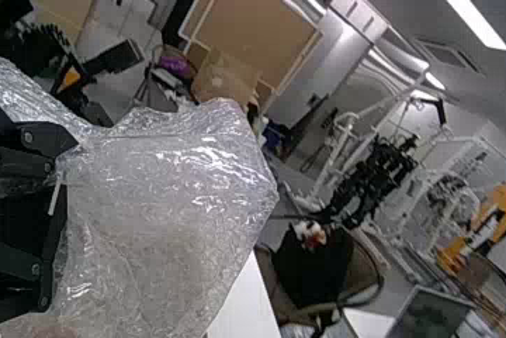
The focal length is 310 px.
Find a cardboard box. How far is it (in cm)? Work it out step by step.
Location: (226, 79)
Opposite edges: (199, 70), (250, 96)
Apparent span = sqrt((250 - 199)**2 + (96 - 70)**2) = 57 px
Real span ~ 36.8 cm
Distance from the camera = focal length * real span / apparent span = 310 * 36.8 / 57 = 200.1 cm
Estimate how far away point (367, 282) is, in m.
1.377
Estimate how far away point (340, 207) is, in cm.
303.7
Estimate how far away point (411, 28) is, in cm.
448.2
